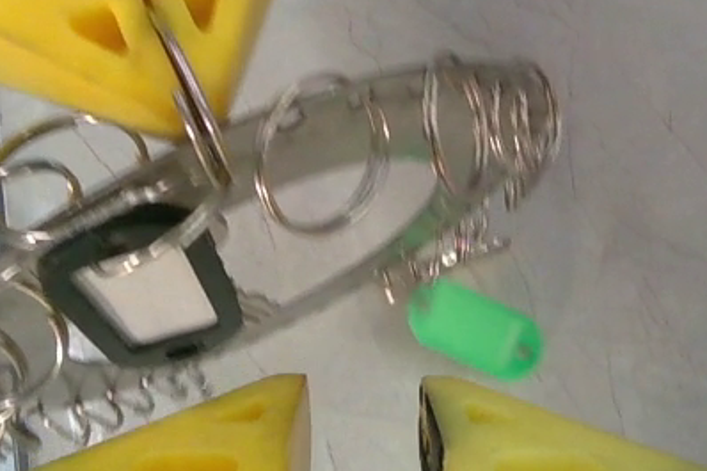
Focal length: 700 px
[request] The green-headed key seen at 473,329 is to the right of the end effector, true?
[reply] Yes.
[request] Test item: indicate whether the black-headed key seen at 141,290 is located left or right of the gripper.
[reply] Left.
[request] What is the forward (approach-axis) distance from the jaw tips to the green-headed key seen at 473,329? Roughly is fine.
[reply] About 10 centimetres.
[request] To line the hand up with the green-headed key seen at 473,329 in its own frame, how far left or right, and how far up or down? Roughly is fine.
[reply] 3 centimetres to the right / 7 centimetres down.
